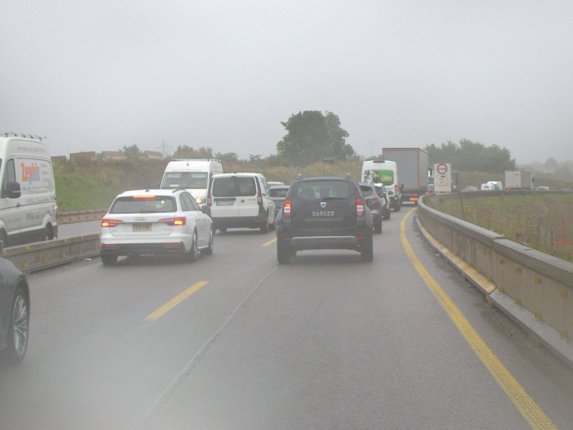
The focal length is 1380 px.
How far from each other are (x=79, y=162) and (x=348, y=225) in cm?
501

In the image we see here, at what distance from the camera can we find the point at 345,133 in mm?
31009

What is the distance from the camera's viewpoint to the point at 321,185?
25063 millimetres

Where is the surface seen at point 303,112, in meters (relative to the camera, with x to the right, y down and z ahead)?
(0.30, -1.83, 24.98)

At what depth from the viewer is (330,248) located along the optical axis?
1015 inches

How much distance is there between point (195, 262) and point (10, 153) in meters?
4.54

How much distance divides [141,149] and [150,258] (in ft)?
6.47

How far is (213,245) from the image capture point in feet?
89.5

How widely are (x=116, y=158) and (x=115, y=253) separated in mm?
1722

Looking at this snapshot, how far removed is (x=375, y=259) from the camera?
986 inches

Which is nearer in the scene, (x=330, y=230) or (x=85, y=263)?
(x=330, y=230)

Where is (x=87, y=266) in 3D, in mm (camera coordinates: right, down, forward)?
(-3615, 939, 25241)

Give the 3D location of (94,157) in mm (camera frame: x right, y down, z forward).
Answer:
(-3495, -1029, 25242)

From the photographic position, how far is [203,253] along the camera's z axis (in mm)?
25909

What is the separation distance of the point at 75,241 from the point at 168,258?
2.32 m

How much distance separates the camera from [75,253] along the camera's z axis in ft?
87.0

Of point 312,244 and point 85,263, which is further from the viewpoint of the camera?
point 85,263

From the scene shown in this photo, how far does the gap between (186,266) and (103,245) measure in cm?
155

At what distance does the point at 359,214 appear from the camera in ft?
81.9

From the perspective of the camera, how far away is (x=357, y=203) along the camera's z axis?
25019 millimetres
